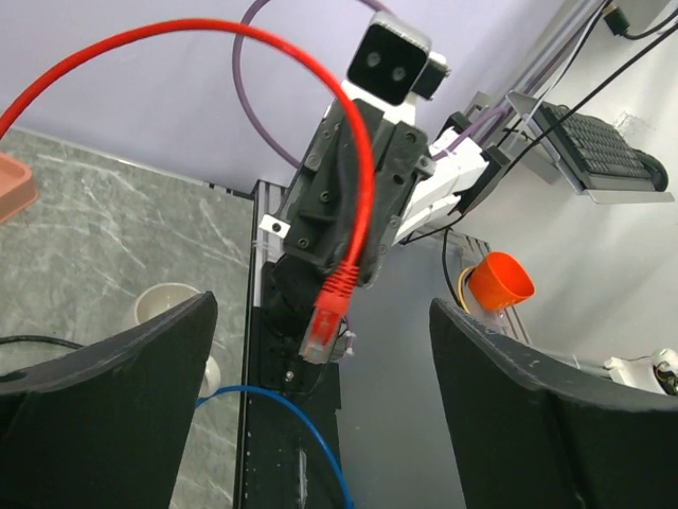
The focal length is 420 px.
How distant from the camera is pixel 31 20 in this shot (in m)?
0.522

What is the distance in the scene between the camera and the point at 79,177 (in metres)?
0.581

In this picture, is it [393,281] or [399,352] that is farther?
[393,281]

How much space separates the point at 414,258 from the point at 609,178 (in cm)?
36.2

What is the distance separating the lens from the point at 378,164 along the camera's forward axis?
233mm

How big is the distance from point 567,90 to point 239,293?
0.647 meters

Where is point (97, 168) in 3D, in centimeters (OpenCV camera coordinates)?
(-35.4, -13.2, 60.7)

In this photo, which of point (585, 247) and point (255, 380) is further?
point (585, 247)

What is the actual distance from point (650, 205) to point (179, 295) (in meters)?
1.146

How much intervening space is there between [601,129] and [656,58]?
0.213 metres

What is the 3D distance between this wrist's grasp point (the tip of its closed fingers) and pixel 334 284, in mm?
24

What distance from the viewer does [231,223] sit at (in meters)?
0.663

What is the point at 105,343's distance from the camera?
0.098 metres

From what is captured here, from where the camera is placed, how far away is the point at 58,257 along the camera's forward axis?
0.494m

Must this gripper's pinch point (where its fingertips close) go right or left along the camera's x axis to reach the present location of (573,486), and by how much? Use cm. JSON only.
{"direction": "right", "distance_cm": 4.2}

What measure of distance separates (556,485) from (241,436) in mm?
460

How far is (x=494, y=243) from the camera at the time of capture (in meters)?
1.064

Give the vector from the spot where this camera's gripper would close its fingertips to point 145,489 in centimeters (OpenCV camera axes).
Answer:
(-4.0, 3.8, -5.2)

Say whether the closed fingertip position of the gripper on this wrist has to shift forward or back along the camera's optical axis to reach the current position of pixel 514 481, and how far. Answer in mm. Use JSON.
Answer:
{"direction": "back", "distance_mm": 72}

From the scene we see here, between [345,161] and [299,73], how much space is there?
0.456 m

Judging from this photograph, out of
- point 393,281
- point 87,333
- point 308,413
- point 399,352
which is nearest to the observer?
point 87,333

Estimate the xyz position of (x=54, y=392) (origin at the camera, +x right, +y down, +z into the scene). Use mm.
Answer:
(-46, 22, 67)

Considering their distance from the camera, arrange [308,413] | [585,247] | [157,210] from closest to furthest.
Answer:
[308,413]
[157,210]
[585,247]

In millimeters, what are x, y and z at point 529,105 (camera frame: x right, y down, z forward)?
(261, -207, 561)

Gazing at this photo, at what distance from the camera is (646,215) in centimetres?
106.2

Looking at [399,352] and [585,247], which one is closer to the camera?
[399,352]

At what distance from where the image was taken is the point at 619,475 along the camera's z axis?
0.053 metres
